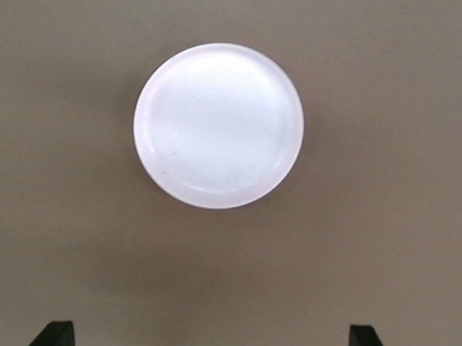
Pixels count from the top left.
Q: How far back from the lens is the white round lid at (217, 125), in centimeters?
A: 53.0
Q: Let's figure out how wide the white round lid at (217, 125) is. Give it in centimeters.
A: 18.6
